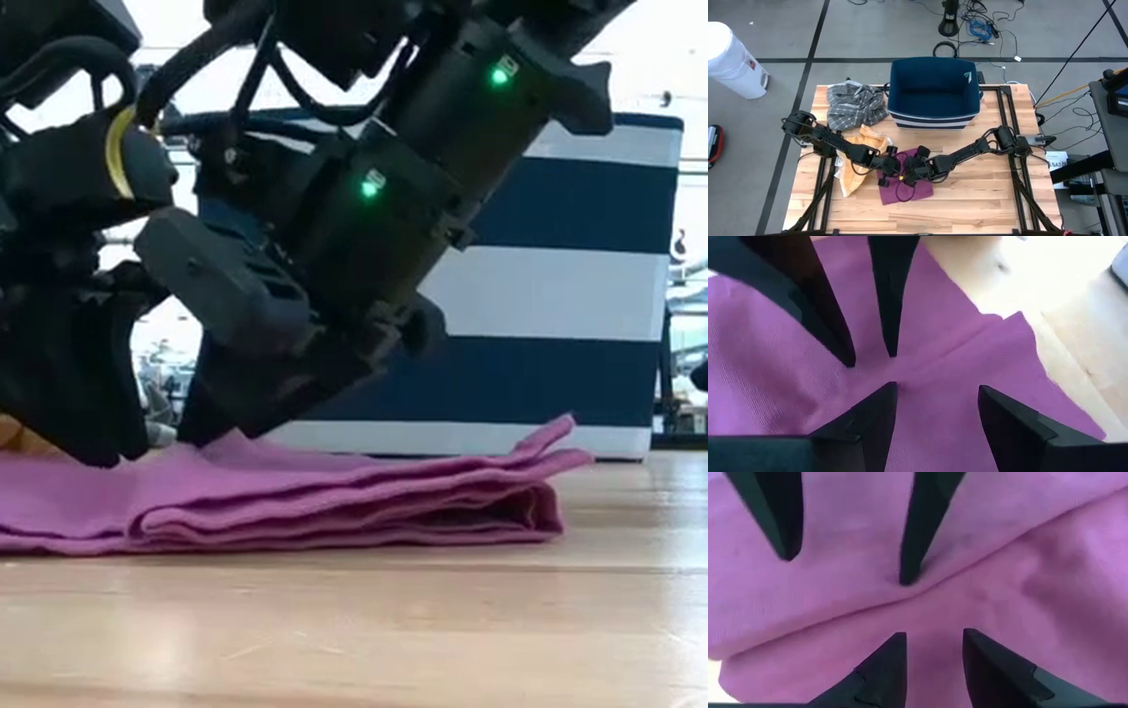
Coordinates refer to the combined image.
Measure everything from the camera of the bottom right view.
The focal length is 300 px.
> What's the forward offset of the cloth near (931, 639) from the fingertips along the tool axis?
0.014 meters.
